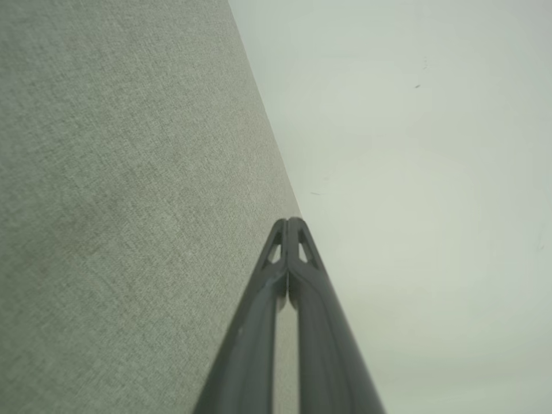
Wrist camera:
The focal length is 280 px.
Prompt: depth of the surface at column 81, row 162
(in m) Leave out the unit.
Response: 0.153

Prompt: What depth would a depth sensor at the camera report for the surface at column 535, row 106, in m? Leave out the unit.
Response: 0.424

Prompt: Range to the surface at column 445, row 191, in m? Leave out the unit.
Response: 0.496

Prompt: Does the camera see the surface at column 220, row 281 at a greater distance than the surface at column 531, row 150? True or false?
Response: False

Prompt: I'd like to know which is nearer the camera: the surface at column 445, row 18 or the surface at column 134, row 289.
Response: surface at column 134, row 289

